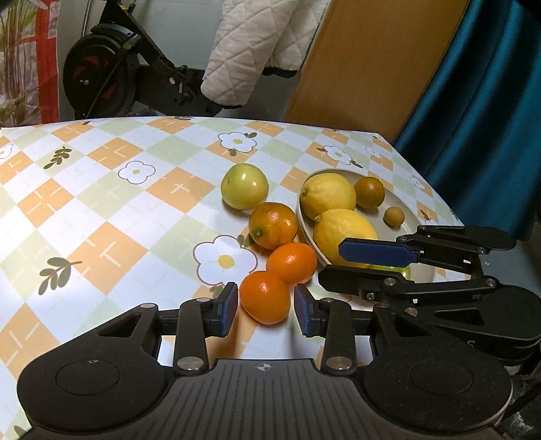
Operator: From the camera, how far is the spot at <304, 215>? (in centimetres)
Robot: 25.8 cm
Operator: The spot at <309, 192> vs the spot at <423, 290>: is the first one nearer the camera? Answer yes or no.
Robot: No
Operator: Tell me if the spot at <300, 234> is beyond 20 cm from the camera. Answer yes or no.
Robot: Yes
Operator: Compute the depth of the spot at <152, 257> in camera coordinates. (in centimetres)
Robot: 19.5 cm
